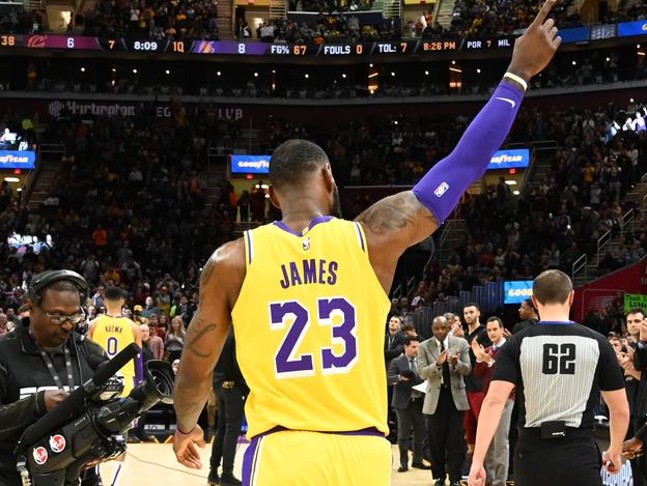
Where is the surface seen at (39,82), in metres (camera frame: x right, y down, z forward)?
(-10.83, -6.14, 37.27)

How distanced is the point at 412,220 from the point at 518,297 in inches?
781

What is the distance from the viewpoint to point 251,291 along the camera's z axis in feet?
10.1

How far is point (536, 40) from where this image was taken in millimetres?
3413

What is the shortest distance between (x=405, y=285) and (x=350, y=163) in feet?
26.7

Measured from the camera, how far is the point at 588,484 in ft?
17.4

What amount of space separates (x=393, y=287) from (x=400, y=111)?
464 inches

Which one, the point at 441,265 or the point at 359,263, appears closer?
the point at 359,263

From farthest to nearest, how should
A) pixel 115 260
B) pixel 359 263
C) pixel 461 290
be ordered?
1. pixel 115 260
2. pixel 461 290
3. pixel 359 263

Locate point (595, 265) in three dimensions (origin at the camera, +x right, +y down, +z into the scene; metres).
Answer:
(6.81, 0.57, 24.34)

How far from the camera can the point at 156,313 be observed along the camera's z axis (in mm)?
20099

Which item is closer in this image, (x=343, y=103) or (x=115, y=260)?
(x=115, y=260)

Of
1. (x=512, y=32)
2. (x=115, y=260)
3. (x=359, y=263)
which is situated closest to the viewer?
(x=359, y=263)

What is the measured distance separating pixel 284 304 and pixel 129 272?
956 inches

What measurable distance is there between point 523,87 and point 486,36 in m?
33.5

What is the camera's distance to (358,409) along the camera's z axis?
3.02 meters

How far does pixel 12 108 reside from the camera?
120ft

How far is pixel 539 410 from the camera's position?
5558 mm

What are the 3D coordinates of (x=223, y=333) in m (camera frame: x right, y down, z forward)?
(-0.33, 0.30, 3.25)

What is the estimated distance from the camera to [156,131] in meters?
34.6

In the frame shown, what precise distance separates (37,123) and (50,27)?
5135mm

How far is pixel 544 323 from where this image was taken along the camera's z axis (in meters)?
5.66

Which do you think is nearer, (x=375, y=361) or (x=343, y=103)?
(x=375, y=361)
